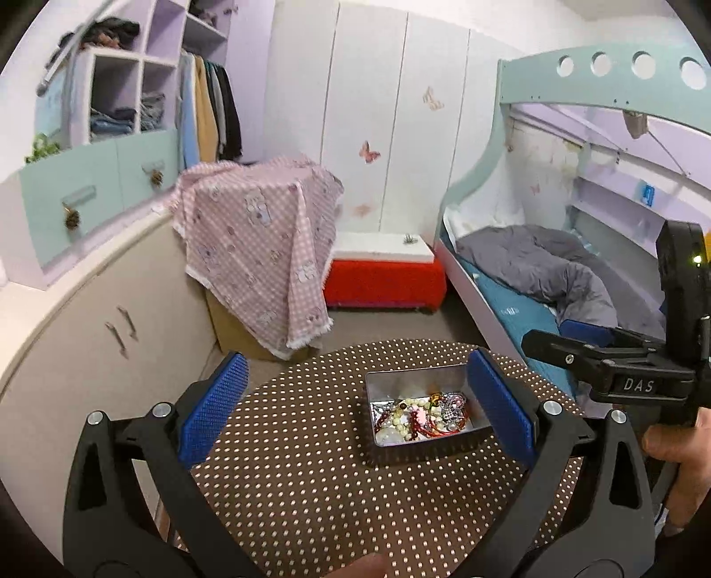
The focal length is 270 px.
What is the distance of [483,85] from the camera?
4.135 ft

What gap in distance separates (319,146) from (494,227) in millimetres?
1143

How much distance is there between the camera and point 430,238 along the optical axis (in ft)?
5.799

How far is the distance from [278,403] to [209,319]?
100.0cm

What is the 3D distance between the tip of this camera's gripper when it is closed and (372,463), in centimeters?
20.4

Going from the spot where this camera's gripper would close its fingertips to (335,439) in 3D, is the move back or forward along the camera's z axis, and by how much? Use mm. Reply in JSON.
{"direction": "forward", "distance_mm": 147}

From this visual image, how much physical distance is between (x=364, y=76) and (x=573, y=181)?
1.714 metres

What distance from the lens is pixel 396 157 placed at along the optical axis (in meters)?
1.503

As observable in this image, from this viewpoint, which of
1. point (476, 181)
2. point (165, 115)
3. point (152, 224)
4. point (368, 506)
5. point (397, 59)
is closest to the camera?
point (368, 506)

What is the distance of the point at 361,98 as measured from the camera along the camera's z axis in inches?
51.88

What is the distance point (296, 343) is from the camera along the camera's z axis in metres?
0.978

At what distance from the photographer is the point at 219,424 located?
7.9cm

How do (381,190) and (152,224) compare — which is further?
(381,190)

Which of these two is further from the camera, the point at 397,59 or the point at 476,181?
the point at 476,181

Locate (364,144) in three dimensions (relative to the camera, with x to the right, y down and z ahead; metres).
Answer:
(0.040, -0.752, 1.456)

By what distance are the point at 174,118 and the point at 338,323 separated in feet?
4.319

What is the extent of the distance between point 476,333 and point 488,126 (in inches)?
50.79

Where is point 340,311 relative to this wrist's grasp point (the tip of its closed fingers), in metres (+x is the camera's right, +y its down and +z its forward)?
(-0.097, 0.172, 1.472)

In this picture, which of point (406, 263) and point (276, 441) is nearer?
point (276, 441)

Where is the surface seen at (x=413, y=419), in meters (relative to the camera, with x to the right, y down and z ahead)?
(0.068, 0.176, 0.299)

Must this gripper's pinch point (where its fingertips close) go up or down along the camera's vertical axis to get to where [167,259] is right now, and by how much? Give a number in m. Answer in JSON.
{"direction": "up", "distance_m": 0.088}

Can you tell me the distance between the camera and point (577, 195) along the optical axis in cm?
157.1

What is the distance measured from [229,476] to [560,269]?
1294 millimetres

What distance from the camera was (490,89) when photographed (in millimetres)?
1272

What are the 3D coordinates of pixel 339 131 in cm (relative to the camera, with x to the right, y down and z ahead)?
(-10.2, -81.8, 140.8)

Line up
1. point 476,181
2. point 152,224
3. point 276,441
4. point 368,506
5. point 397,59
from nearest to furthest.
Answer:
1. point 368,506
2. point 276,441
3. point 152,224
4. point 397,59
5. point 476,181

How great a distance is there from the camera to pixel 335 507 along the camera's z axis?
0.665ft
